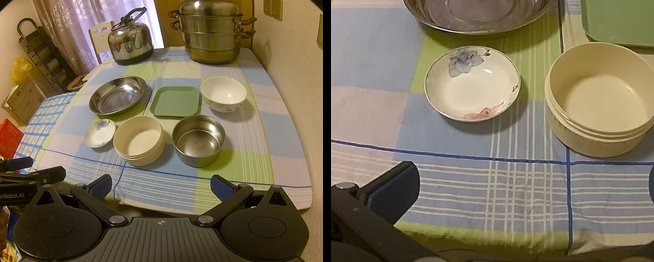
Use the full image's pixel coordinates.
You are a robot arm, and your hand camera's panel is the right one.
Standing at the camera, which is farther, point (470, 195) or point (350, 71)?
point (350, 71)

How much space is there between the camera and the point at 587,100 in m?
0.373

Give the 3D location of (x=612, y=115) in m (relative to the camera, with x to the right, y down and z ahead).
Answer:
(0.126, -0.014, 0.361)

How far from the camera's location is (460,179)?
336 mm

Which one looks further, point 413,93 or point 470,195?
point 413,93

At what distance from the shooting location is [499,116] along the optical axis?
37.1 cm

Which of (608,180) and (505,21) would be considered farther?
(505,21)

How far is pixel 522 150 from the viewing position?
13.75 inches

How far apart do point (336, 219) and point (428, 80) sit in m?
0.304

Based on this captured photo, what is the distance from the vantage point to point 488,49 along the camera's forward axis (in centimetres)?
39.2

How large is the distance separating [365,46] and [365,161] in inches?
6.57

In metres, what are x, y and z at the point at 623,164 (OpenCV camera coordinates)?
(0.128, 0.036, 0.332)

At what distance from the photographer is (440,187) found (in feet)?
1.089

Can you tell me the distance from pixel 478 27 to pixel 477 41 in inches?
0.84

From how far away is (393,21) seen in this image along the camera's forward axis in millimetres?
457

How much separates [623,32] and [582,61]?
10.6 cm

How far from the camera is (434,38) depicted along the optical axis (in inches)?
17.11

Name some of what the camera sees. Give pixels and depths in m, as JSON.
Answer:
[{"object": "green square plate", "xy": [630, 14], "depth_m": 0.439}, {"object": "small flowered saucer", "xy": [473, 82], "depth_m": 0.392}, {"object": "cream round bowl", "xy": [603, 99], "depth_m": 0.374}]
